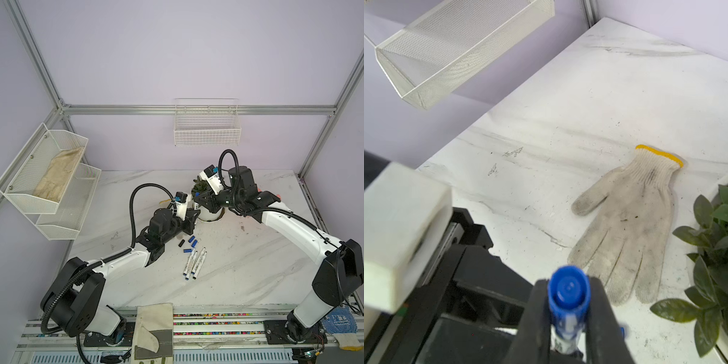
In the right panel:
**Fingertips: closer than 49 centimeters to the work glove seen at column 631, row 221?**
yes

